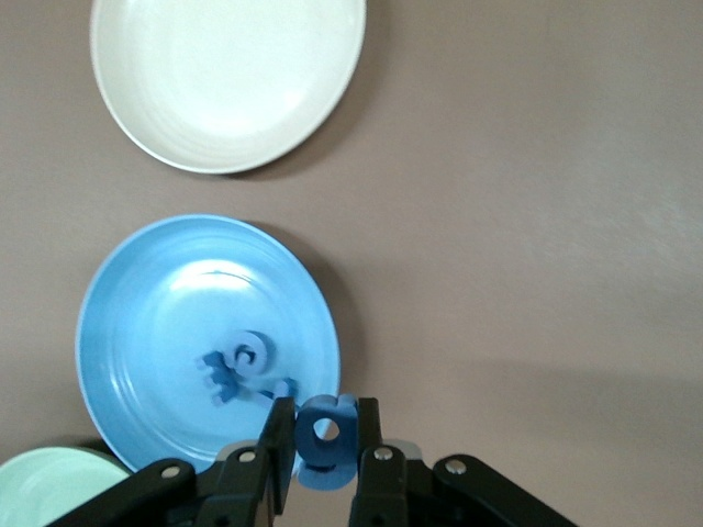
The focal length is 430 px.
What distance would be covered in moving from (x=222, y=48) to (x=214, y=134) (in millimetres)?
63

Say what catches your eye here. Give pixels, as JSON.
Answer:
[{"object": "blue letter", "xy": [327, 430]}]

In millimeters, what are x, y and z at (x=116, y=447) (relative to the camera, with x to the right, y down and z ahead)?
(-172, 133, 307)

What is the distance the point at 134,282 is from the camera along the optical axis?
313 mm

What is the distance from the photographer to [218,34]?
0.307 metres

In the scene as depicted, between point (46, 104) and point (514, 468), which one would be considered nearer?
point (514, 468)

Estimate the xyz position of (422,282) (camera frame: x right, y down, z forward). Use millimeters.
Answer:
(46, 12, 285)

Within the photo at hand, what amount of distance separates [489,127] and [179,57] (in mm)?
229

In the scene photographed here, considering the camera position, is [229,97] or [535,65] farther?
[229,97]

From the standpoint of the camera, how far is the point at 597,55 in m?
0.261

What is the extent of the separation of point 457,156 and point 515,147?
3.7cm

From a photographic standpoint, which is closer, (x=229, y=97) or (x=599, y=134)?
(x=599, y=134)

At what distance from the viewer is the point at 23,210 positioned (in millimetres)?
346

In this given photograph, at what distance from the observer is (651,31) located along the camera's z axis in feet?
0.835

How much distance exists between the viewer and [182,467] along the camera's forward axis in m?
0.111

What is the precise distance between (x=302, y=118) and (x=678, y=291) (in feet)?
0.858

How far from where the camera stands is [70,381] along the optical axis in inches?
13.45

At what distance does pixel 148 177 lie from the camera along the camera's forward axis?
1.058 feet
